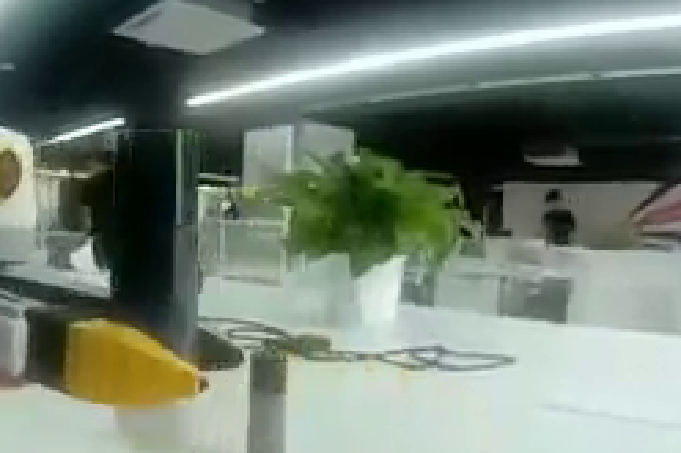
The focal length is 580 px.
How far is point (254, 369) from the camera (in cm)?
36.2
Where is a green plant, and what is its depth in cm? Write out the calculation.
Pixel: (369, 207)
Edges: (357, 152), (369, 267)
Size in pixels = √((369 − 357)² + (267 − 152)²) = 116 px
Real size ≈ 20.6 cm
Depth = focal length × real size ÷ size in pixels = 580 × 20.6 ÷ 116 = 103.0 cm
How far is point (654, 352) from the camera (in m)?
0.757
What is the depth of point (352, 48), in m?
4.700
